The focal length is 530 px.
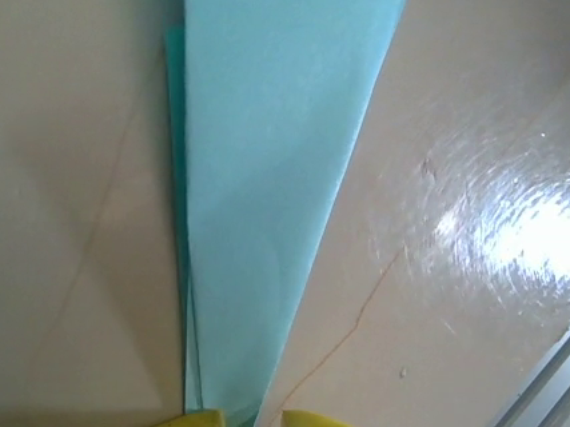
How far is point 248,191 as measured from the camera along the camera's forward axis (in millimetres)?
80

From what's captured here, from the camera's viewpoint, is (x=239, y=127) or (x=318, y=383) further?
(x=318, y=383)

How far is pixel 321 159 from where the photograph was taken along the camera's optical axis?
8.7 centimetres

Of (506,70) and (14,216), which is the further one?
(506,70)

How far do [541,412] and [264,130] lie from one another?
7.06 inches

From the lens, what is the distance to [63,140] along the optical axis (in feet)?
0.203

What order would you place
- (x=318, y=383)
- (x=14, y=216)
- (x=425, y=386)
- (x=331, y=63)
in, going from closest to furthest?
(x=14, y=216) → (x=331, y=63) → (x=318, y=383) → (x=425, y=386)

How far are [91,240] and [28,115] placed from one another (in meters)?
0.018

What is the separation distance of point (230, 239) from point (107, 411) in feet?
0.105

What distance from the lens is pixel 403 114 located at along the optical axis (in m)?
0.101

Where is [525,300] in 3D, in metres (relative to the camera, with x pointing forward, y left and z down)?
(0.160, -0.071, 0.026)

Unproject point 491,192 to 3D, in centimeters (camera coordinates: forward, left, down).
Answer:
(13.0, -4.9, -0.5)

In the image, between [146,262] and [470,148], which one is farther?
[470,148]

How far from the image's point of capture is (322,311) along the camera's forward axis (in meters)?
0.101

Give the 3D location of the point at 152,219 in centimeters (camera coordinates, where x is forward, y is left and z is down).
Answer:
(7.2, 1.9, 0.1)

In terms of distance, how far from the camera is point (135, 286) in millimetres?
73

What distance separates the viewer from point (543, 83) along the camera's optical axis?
132 mm

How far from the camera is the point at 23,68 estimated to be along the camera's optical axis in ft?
0.187

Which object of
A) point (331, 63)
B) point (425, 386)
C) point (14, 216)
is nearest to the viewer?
point (14, 216)

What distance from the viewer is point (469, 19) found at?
10.7 centimetres

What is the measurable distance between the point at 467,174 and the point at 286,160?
0.182 feet

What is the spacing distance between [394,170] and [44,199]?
6.6 centimetres

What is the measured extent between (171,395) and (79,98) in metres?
0.049
